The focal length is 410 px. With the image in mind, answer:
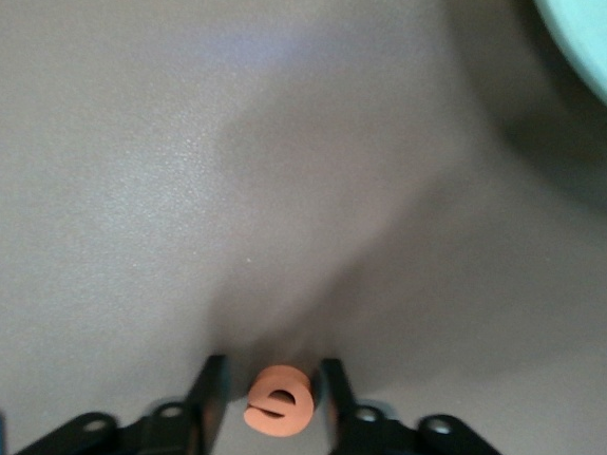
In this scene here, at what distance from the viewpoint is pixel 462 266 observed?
14.5 cm

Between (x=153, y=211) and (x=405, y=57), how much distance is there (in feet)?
0.331

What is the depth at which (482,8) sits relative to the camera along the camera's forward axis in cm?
12.9

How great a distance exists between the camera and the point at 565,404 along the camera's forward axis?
15.3 cm

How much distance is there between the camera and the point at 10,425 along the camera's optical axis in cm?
16.3

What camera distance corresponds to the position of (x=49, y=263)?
151 millimetres

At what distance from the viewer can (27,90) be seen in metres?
0.140

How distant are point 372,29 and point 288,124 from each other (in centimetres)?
4.0

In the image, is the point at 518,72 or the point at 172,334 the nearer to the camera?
the point at 518,72

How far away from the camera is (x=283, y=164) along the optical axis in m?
0.141

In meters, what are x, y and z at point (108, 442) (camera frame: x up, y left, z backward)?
(-0.057, 0.052, -0.106)

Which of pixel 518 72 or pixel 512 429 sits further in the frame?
pixel 512 429

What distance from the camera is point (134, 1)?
0.438 feet

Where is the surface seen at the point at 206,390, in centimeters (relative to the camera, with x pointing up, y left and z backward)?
(-5.3, 3.2, -13.3)

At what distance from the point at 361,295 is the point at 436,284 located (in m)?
0.027

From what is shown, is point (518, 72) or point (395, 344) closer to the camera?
point (518, 72)

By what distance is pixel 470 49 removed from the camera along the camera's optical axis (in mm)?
131

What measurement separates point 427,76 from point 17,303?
170 millimetres

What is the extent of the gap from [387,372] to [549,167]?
0.303 ft

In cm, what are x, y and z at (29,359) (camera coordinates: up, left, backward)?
(-5.2, 10.7, -15.8)

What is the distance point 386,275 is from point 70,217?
4.58 inches
